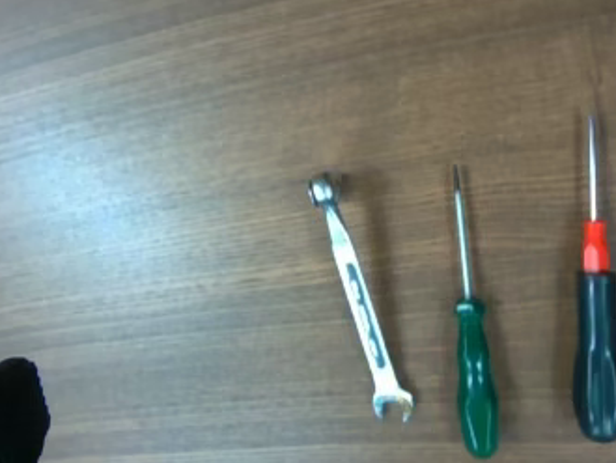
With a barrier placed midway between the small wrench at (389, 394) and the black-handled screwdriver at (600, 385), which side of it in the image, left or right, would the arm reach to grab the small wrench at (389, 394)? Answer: Left
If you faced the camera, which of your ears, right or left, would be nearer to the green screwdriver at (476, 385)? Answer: Left
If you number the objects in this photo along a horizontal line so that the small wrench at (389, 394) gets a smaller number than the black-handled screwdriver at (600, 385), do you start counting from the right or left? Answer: Left
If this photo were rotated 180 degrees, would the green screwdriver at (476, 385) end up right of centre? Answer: No
